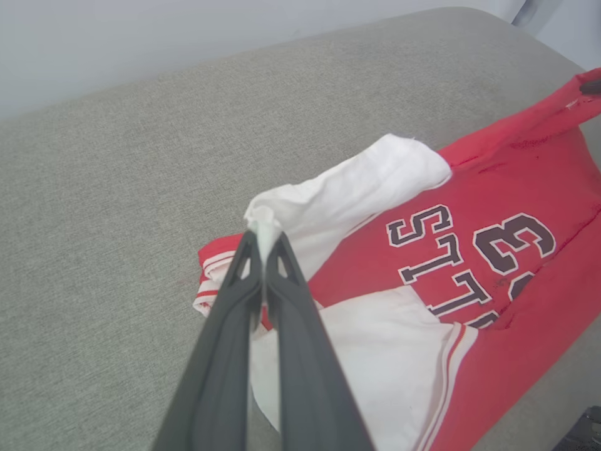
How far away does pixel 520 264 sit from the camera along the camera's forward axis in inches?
10.92

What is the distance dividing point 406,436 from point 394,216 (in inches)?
6.37

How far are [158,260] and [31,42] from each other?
0.428m

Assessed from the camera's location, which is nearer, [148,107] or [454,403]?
[454,403]

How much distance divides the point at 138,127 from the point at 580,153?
0.489 metres

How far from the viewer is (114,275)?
0.220 metres

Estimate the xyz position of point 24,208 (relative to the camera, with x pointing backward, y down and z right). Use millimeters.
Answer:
(-238, -14, -235)

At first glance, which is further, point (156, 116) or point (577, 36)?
point (577, 36)

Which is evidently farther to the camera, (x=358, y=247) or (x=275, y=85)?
(x=275, y=85)

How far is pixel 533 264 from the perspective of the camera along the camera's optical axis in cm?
28.0

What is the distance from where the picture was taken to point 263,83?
1.178 ft

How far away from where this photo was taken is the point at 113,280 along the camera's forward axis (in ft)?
0.717

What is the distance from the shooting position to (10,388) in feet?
0.583

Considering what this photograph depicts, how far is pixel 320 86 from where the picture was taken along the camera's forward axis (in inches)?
14.34

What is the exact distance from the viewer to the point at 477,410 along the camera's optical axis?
0.211 metres

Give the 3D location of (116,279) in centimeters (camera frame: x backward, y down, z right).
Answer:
(-21.9, 4.0, -13.7)

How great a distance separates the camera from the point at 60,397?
0.180 meters

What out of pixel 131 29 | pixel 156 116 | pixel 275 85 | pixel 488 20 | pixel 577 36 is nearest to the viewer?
pixel 156 116

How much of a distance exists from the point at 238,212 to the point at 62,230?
0.472 ft

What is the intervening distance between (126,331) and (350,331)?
156 mm

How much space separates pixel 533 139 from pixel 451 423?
0.308 meters

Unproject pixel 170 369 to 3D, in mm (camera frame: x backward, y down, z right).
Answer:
(-198, 96, -86)

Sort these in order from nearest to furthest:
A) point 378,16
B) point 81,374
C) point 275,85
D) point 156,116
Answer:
point 81,374 < point 156,116 < point 275,85 < point 378,16
